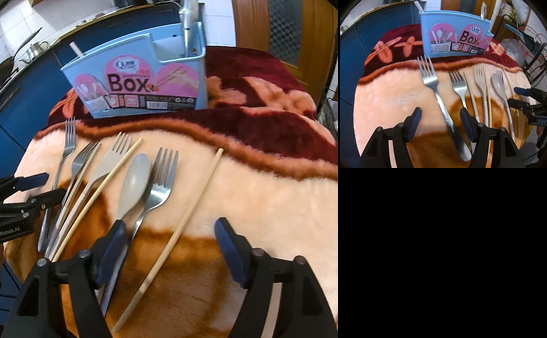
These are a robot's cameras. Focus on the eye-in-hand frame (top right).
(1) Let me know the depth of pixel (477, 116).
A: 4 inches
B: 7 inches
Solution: A
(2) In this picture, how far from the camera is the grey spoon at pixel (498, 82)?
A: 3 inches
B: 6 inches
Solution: B
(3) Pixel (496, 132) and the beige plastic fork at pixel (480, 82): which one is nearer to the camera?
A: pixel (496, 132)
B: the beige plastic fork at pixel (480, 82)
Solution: A
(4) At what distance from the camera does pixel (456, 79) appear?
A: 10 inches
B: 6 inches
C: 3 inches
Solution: B
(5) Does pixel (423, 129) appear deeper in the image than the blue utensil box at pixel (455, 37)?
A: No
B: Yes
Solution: A
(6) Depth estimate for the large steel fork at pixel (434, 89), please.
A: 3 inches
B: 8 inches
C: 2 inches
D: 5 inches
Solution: D
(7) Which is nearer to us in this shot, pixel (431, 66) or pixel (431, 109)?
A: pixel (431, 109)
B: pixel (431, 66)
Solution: A
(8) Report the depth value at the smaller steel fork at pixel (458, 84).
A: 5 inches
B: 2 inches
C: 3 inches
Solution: A
